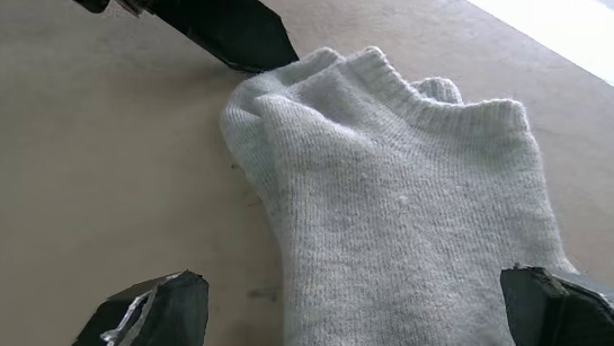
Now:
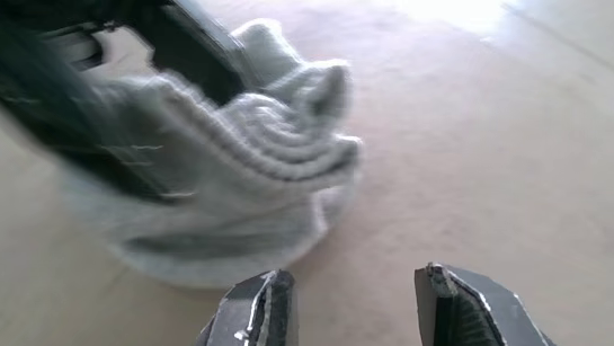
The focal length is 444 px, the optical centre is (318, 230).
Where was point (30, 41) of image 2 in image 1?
moved
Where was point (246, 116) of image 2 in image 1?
moved
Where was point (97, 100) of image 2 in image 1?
moved
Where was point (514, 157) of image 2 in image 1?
out of view
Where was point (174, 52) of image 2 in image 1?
moved
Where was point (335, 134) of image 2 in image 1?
moved
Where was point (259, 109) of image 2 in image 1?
moved
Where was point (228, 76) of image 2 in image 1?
moved
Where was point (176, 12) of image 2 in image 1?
moved
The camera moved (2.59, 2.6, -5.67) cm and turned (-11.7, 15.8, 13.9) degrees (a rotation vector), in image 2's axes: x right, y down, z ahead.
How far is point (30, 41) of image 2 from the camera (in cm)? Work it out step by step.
In image 1: it moved, so can't triangulate
Estimated depth ≈ 10.7 cm
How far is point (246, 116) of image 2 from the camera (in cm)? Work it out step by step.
In image 1: it moved, so can't triangulate
Estimated depth ≈ 13.4 cm
